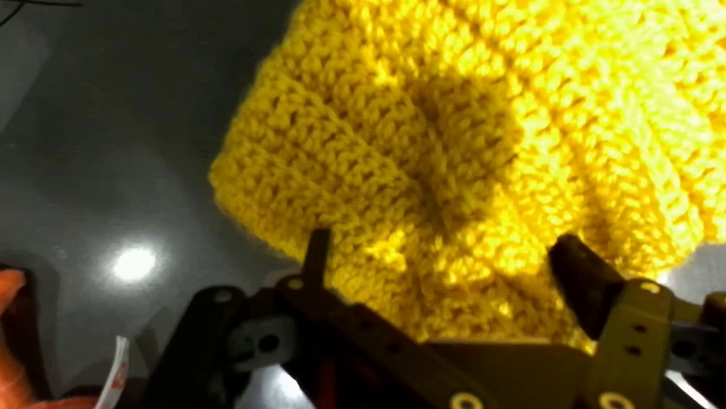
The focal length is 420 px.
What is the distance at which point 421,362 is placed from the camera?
3.10 inches

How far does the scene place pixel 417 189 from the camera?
0.146 m

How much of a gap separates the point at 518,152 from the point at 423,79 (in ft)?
0.124

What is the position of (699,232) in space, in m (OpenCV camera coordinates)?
(0.112, 0.009, 0.139)

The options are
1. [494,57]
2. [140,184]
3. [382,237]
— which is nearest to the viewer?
[494,57]

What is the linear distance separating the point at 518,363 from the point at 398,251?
0.216 feet

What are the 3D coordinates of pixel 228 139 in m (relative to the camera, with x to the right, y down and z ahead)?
(-0.049, -0.024, 0.152)

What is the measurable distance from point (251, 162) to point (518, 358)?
0.342 ft

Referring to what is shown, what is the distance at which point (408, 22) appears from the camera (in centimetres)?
13.0

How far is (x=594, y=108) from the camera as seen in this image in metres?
0.127

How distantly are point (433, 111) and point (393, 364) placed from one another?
86 millimetres

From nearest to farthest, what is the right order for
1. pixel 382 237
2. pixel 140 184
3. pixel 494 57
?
1. pixel 494 57
2. pixel 382 237
3. pixel 140 184

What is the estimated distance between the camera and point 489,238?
0.446 feet

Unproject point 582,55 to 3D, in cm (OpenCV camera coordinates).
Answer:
(6.6, -4.5, 12.5)

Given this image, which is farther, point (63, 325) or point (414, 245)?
point (63, 325)

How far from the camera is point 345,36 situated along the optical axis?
137 mm

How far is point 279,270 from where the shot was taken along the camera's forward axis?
176mm

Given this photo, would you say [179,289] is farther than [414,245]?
Yes

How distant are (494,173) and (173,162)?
0.125 metres

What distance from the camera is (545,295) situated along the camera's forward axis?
0.141 meters

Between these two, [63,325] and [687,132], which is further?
[63,325]

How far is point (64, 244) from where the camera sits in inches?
6.97

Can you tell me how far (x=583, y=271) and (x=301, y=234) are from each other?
0.097 m
